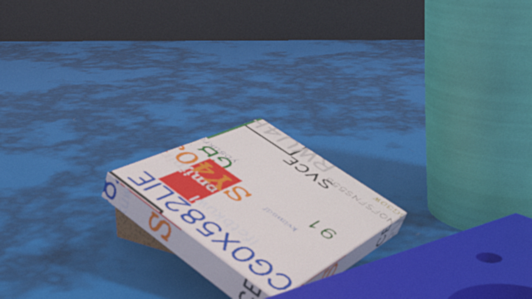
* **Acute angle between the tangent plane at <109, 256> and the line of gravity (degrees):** 90
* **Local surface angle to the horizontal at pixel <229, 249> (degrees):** 22
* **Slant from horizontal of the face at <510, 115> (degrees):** 87
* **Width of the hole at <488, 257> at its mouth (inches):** 0.4
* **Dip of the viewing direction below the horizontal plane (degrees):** 17
